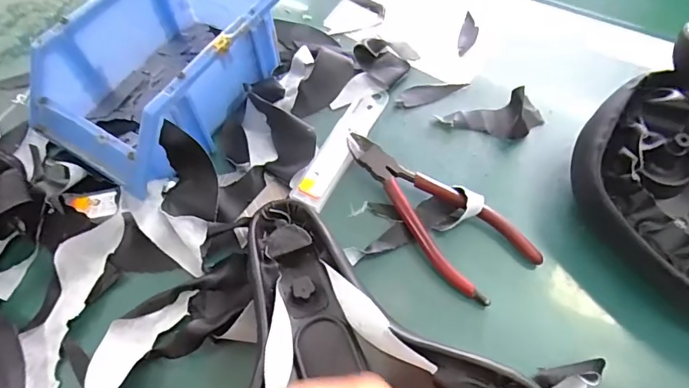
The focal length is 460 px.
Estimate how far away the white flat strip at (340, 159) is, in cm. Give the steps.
Edges: (382, 91), (307, 204)
Real span across the line of sight ~ 10.6 cm
Span in pixels = sqrt((382 - 307)**2 + (204 - 91)**2) = 136 px
Depth = focal length * real span / span in pixels = 460 * 10.6 / 136 = 35.9 cm
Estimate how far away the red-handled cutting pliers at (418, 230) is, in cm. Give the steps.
Edges: (349, 134), (541, 262)
Real span across the line of sight ~ 16.8 cm
Span in pixels = sqrt((541 - 349)**2 + (262 - 134)**2) = 231 px
Depth = focal length * real span / span in pixels = 460 * 16.8 / 231 = 33.5 cm
